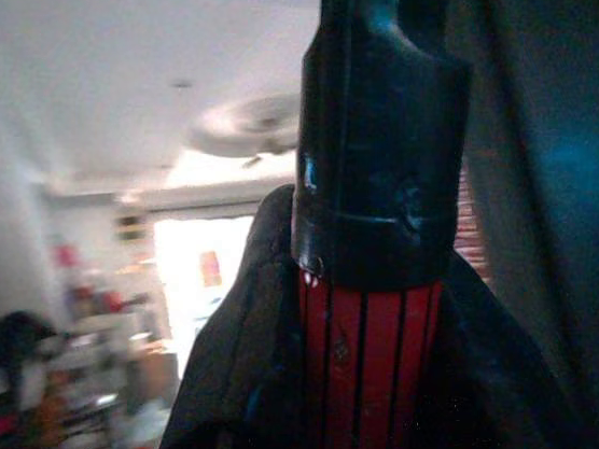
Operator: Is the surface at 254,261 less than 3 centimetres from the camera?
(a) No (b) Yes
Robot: a
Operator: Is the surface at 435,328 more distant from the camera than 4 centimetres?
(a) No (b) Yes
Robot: b
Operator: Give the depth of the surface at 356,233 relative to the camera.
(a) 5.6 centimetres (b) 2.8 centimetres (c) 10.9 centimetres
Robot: a
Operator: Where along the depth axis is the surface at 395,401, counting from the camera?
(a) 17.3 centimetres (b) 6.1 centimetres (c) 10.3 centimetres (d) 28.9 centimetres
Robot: b
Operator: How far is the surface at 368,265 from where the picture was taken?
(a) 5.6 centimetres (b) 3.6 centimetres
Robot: a
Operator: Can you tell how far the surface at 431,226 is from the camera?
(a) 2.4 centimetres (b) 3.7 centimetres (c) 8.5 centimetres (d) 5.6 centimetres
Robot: d
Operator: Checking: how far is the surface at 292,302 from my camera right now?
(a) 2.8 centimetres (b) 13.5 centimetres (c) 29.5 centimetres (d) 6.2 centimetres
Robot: d
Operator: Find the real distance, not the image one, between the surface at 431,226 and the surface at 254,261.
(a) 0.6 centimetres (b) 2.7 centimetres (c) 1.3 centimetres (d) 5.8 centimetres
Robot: b
